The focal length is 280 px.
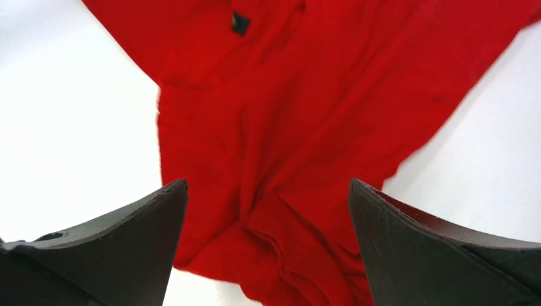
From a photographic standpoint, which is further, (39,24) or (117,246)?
(39,24)

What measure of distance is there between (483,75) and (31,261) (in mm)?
337

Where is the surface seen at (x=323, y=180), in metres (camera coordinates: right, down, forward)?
(0.044, 0.022, 0.225)

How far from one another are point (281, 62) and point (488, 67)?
7.73 inches

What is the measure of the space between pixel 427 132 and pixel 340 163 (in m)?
0.082

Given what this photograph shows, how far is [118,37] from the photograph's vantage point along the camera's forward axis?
0.789 feet

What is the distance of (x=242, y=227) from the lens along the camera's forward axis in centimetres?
21.3

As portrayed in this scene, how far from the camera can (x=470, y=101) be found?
25.9cm

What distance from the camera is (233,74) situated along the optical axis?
23.9cm

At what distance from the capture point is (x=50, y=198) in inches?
8.41

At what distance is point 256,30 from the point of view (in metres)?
0.247

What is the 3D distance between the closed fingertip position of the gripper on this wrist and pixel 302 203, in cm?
7.9

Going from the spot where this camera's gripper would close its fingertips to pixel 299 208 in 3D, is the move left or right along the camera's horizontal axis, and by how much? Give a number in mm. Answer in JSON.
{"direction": "right", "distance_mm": 25}

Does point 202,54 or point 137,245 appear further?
point 202,54

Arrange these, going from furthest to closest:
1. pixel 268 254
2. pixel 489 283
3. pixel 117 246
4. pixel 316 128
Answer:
pixel 316 128 → pixel 268 254 → pixel 117 246 → pixel 489 283

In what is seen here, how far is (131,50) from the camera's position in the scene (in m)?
0.239

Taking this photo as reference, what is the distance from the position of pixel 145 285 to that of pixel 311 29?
9.44 inches

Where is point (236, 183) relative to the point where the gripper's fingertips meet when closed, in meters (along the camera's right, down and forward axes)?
(-0.025, 0.006, 0.074)

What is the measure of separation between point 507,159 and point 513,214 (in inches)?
1.94

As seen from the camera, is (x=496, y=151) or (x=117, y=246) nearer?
(x=117, y=246)

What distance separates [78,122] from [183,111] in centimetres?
8.6

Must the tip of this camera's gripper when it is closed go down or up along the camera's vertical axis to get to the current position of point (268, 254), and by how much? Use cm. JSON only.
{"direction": "down", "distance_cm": 5.9}

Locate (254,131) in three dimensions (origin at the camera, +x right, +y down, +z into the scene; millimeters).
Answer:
(-12, -18, 217)

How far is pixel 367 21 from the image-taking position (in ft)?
0.858

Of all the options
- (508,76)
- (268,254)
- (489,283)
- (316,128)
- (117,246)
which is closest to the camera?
(489,283)

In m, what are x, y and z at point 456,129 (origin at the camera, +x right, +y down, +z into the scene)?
(0.173, -0.023, 0.252)

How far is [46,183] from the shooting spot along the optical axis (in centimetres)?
21.5
